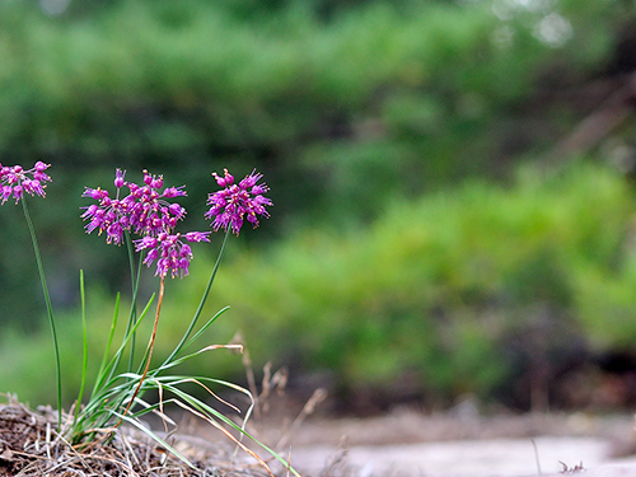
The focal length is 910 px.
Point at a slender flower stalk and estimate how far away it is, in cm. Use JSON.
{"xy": [19, 191], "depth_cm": 44.9}
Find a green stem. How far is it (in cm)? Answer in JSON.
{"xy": [47, 302], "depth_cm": 45.5}
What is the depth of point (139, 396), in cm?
47.9
